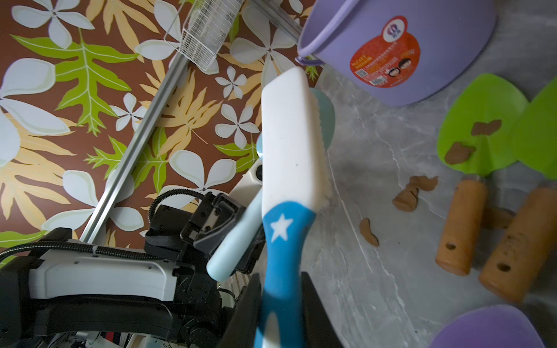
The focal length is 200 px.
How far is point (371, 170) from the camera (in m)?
0.316
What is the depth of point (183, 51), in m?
0.547
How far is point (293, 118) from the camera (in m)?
0.112
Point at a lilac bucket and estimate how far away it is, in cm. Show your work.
Position in the image: (401, 46)
Edges: (298, 53), (479, 53)
Apparent span = 479 - 298 = 181 px
True span ~ 22.4 cm
Distance from the camera = focal length * true span / apparent span = 200 * 22.4 / 181 = 24.8 cm
